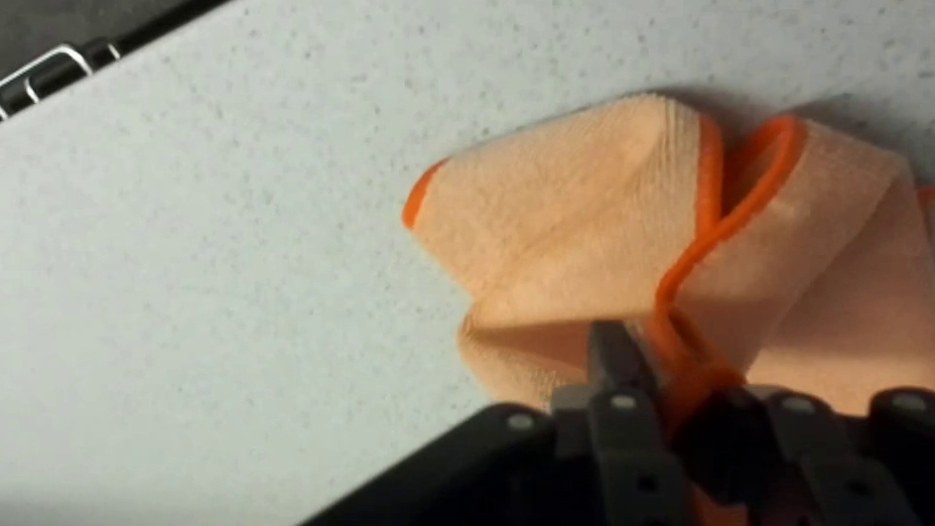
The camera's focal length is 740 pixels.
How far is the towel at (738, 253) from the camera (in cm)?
23.0
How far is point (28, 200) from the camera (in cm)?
35.9
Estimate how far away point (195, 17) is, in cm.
26.4
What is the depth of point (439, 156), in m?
0.261
